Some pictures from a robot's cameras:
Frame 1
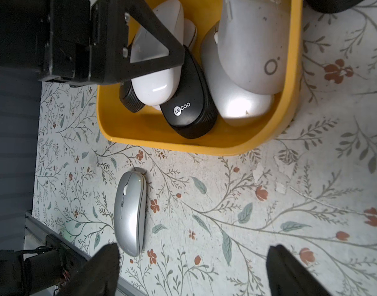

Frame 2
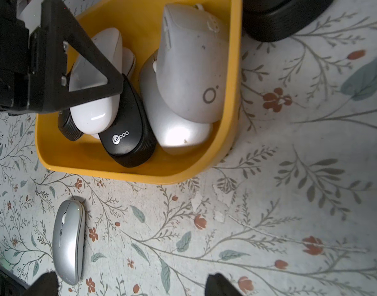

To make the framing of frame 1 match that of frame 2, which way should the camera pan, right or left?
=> Right.
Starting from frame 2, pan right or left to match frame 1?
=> Left.
